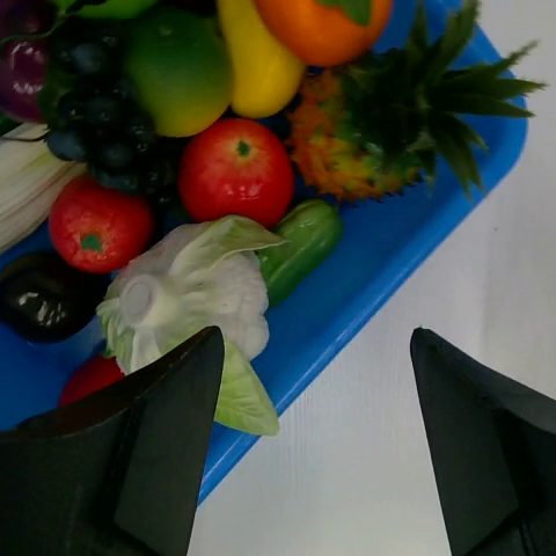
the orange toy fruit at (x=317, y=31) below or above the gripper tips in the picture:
above
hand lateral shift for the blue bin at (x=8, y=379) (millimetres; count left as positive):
212
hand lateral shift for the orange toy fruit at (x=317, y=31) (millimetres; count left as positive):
4
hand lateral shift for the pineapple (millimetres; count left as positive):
-29
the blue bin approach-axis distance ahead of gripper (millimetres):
62
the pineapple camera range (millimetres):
261
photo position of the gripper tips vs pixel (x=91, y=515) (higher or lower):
higher
